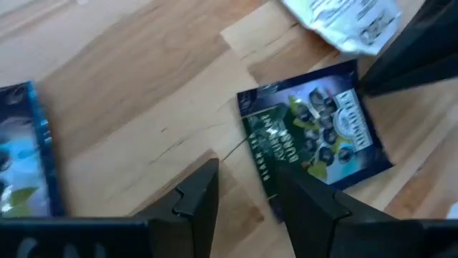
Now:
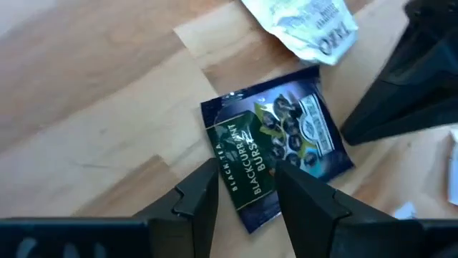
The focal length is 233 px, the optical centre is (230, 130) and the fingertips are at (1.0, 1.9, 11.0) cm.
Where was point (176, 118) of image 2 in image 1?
[225, 115]
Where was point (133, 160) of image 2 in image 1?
[190, 154]
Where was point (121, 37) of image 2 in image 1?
[173, 44]
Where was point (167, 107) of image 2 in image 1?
[217, 106]
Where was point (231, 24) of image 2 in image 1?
[272, 23]
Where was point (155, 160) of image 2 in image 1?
[209, 154]
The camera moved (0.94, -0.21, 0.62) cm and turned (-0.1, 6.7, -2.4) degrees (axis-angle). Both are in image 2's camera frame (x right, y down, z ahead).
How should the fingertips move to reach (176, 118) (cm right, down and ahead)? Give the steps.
Match in image 1: (225, 115)
Lens distortion: small
With the camera's turn undone = (225, 115) rotated by (0.1, -6.7, 2.4) degrees = (198, 114)
Parallax in x = 198 - 176 = 22 px
Pixels from centre = 198 - 230 = -32 px
Depth = (focal length * move right - pixels from centre * move ahead) / parallax = (233 * 0.94 - (-32) * 0.62) / 22 = (219.02 - (-19.84)) / 22 = 238.86 / 22 = 10.9 cm
Right of the camera = (x - centre x) * depth / focal length = (176 - 230) * 10.9 / 233 = -2.5 cm
Down from the camera = (y - centre y) * depth / focal length = (118 - 130) * 10.9 / 233 = -0.6 cm
From the fingertips = (right, down, depth) - fingertips = (-2.5, -0.6, 10.9) - (1.0, 1.9, 11.0) = (-3.5, -2.5, -0.1) cm
Between the fingers? no
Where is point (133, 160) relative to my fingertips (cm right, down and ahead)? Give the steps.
Match in image 1: (190, 154)
Lens distortion: small
With the camera's turn undone = (190, 154) rotated by (0.1, -6.7, 2.4) degrees = (160, 152)
Parallax in x = 160 - 133 = 27 px
Pixels from centre = 160 - 230 = -70 px
Depth = (focal length * move right - pixels from centre * move ahead) / parallax = (233 * 0.94 - (-70) * 0.62) / 27 = (219.02 - (-43.4)) / 27 = 262.42 / 27 = 9.7 cm
Right of the camera = (x - centre x) * depth / focal length = (133 - 230) * 9.7 / 233 = -4.0 cm
Down from the camera = (y - centre y) * depth / focal length = (160 - 130) * 9.7 / 233 = 1.2 cm
From the fingertips = (right, down, depth) - fingertips = (-4.0, 1.2, 9.7) - (1.0, 1.9, 11.0) = (-5.0, -0.7, -1.3) cm
Between the fingers? no
